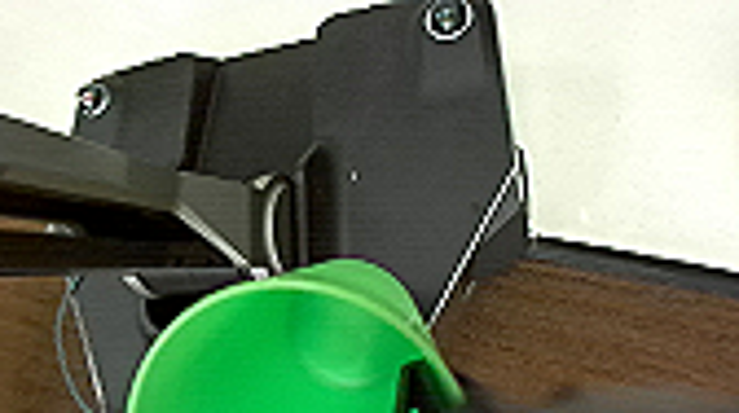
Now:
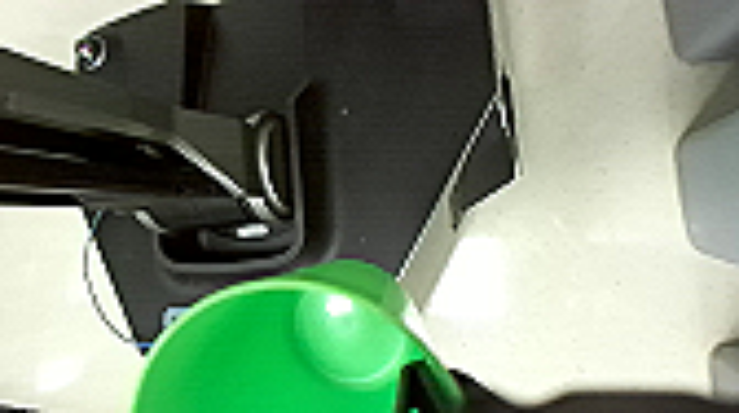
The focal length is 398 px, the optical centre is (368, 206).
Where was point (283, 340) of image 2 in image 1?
moved
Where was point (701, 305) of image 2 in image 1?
out of view
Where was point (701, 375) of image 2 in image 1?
out of view
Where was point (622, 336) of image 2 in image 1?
out of view
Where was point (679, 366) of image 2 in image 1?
out of view
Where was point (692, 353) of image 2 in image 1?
out of view
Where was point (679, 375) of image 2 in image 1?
out of view
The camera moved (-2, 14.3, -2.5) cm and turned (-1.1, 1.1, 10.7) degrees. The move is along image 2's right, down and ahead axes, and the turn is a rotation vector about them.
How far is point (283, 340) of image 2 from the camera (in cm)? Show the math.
In image 1: it moved, so can't triangulate
Depth ≈ 19.3 cm
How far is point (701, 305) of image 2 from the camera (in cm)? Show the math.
In image 1: out of view, so can't triangulate
Depth ≈ 61.4 cm
